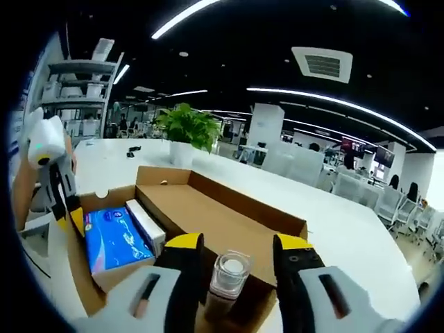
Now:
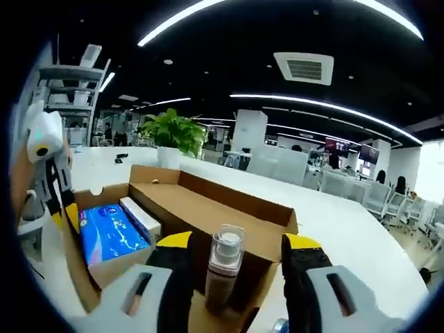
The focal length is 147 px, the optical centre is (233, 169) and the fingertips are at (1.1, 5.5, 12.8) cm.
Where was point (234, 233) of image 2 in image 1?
[238, 260]
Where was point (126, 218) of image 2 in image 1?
[131, 223]
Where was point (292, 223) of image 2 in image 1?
[303, 233]
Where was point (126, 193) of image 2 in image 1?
[133, 195]
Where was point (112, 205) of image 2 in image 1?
[117, 208]
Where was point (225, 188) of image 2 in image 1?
[237, 193]
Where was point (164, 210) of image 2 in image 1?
[168, 219]
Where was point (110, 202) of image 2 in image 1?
[116, 204]
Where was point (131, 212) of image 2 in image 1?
[136, 218]
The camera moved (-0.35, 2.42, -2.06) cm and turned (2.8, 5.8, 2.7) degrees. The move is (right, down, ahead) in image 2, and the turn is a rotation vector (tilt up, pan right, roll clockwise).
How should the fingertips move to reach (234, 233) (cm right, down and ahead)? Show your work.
In image 1: (238, 260)
Lens distortion: too large to triangulate
Depth by eye: about 10.8 cm
Right of the camera: about 0.0 cm
Down from the camera: about 5.1 cm
Offset = (right, down, depth) - fingertips = (0.0, 5.1, 10.8) - (1.1, 5.5, 12.8) = (-1.1, -0.4, -2.0) cm
Is that point where the fingertips would close? yes
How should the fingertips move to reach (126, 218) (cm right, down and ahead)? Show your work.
In image 1: (131, 223)
Lens distortion: too large to triangulate
Depth by eye: about 18.1 cm
Right of the camera: about -17.5 cm
Down from the camera: about 8.1 cm
Offset = (right, down, depth) - fingertips = (-17.5, 8.1, 18.1) - (1.1, 5.5, 12.8) = (-18.6, 2.6, 5.3) cm
Is that point where the fingertips would close? no
